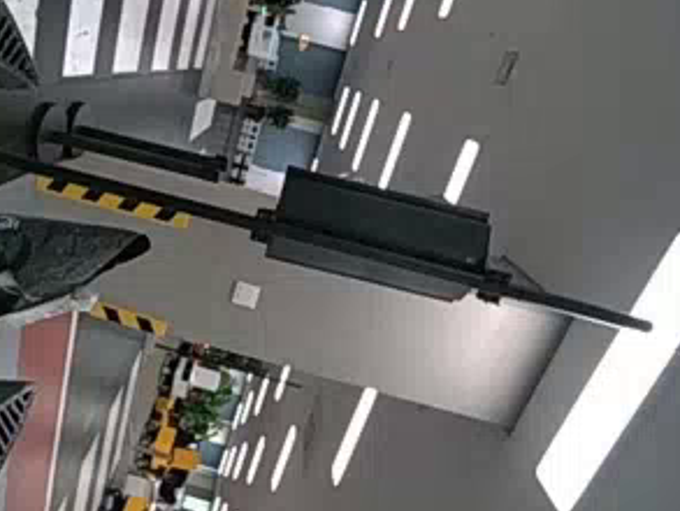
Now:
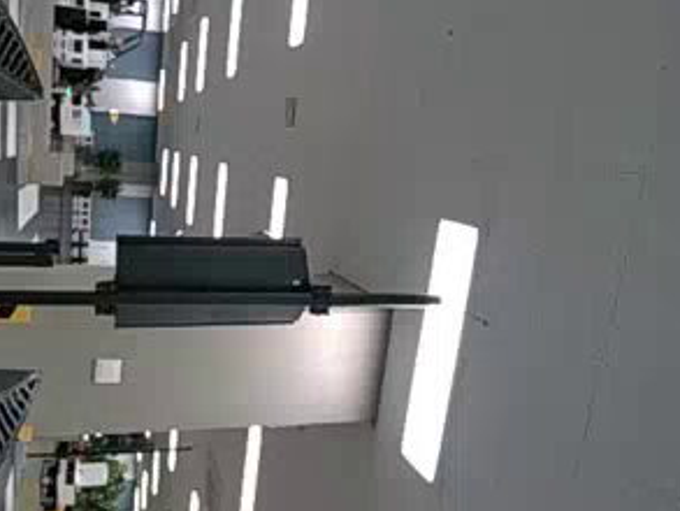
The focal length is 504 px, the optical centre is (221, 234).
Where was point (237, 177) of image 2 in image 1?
[420, 131]
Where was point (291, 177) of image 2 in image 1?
[484, 143]
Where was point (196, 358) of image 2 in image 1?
[334, 308]
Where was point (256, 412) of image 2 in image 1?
[382, 379]
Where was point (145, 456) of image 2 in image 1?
[255, 378]
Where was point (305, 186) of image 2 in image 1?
[499, 157]
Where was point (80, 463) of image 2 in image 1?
[197, 365]
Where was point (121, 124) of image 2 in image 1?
[308, 53]
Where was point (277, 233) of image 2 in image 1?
[452, 200]
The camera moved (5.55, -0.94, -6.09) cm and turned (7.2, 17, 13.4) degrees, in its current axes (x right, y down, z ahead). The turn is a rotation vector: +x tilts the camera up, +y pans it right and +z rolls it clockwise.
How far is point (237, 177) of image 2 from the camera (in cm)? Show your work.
In image 1: (420, 131)
Lens distortion: small
Corrected for the turn = (420, 131) rotated by (-7.2, -17, -13.4) degrees = (241, 177)
Disparity in x = 241 - 237 = 4 px, too small to triangulate
Estimated depth ≈ 599.1 cm
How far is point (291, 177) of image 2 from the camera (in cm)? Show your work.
In image 1: (484, 143)
Lens distortion: small
Corrected for the turn = (484, 143) rotated by (-7.2, -17, -13.4) degrees = (296, 177)
Disparity in x = 296 - 291 = 5 px, too small to triangulate
Estimated depth ≈ 436.0 cm
